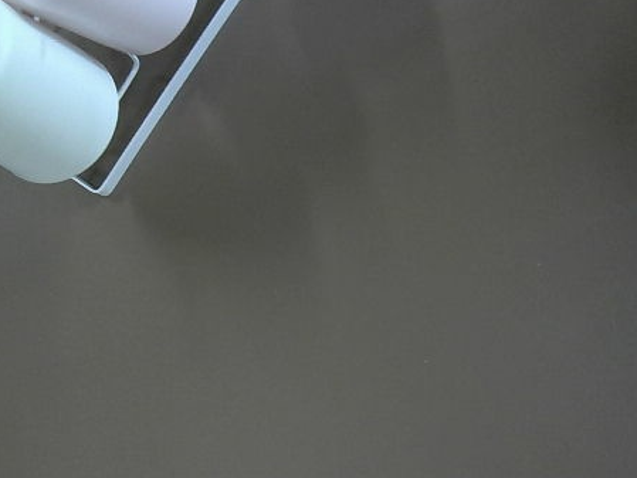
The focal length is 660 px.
How far is the surface at (x=554, y=448) from where the picture was taken, in mm? Answer in a sentence.
The surface at (x=554, y=448) appears at a camera distance of 379 mm.
Estimate the real-world distance between the surface at (x=329, y=17) and the surface at (x=589, y=450). Use mm. Answer in a sentence.
A straight line from the surface at (x=329, y=17) to the surface at (x=589, y=450) would be 301 mm long.
How far apart, point to point, are the surface at (x=554, y=448) and the surface at (x=491, y=456), in mm? Answer in a sentence.
The surface at (x=491, y=456) lies at a distance from the surface at (x=554, y=448) of about 35 mm.
How far is the surface at (x=589, y=450) from me, looking through this camera, in mm? Answer in a sentence.
Relative to the camera, the surface at (x=589, y=450) sits at a depth of 377 mm.
Can you estimate how far the surface at (x=163, y=407) is from the surface at (x=220, y=417), in mm? Answer in a sentence.
Going straight from the surface at (x=220, y=417) to the surface at (x=163, y=407) covers 38 mm.
i need the depth for the surface at (x=329, y=17)
Use mm. Answer in a sentence.
The surface at (x=329, y=17) lies at roughly 421 mm from the camera.
In this picture, how far from the camera is the surface at (x=16, y=97), in mm? Answer in a sentence.
Seen from the camera, the surface at (x=16, y=97) lies at a depth of 280 mm.
Tell me the distance between the camera and the surface at (x=163, y=407). Use mm. Answer in a sentence.
Relative to the camera, the surface at (x=163, y=407) sits at a depth of 414 mm.
